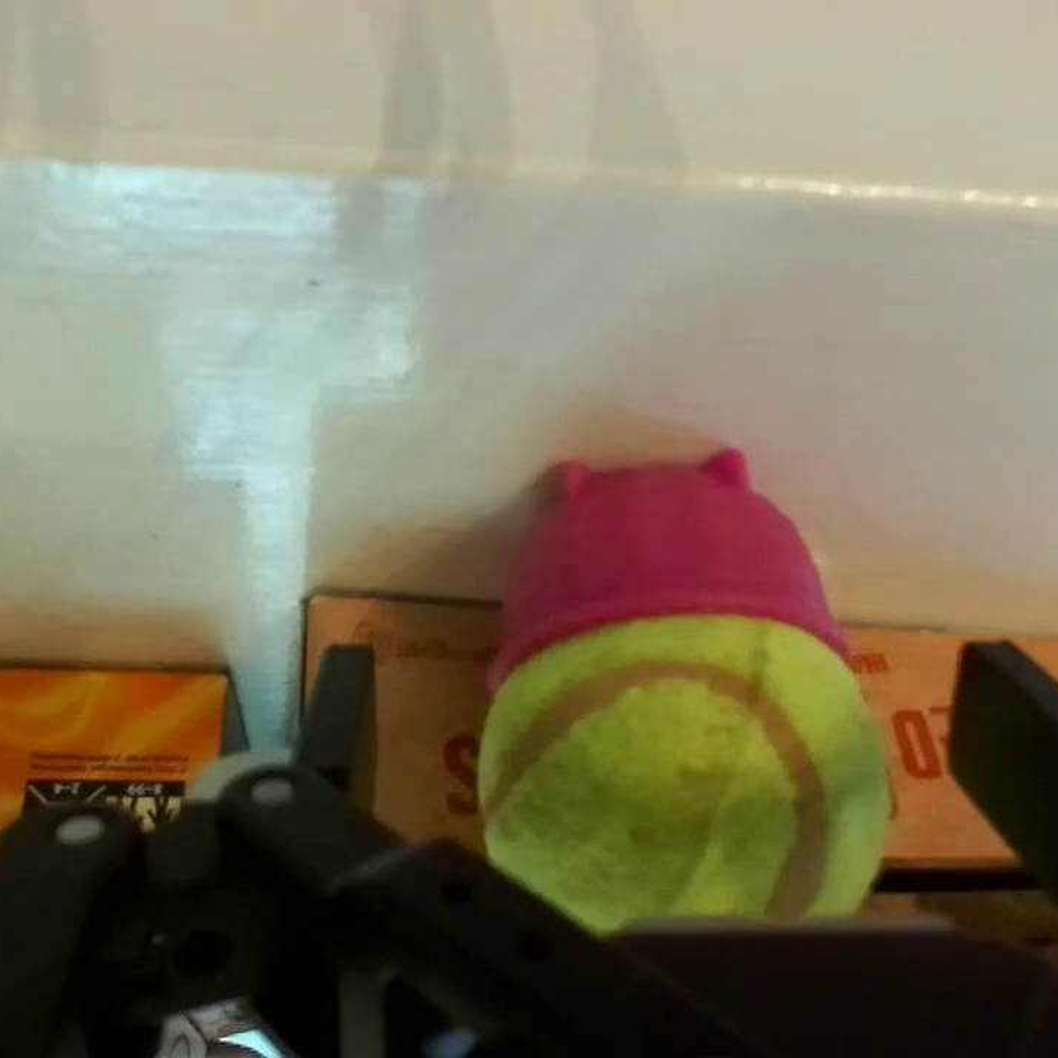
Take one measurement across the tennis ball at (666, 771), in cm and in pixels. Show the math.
Actual size ≈ 6.0 cm
Edge pixels: (479, 784), (885, 757)
Apparent size = √((885 − 479)² + (784 − 757)²) = 407 px
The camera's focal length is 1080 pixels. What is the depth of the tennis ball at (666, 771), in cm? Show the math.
Distance = focal length × actual size ÷ apparent size = 1080 × 6.0 ÷ 407 = 15.9 cm
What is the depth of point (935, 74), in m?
0.143
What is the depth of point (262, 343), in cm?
15.3
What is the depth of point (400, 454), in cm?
17.8
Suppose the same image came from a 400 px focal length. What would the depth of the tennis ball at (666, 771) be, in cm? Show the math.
Distance = focal length × actual size ÷ apparent size = 400 × 6.0 ÷ 407 = 5.9 cm
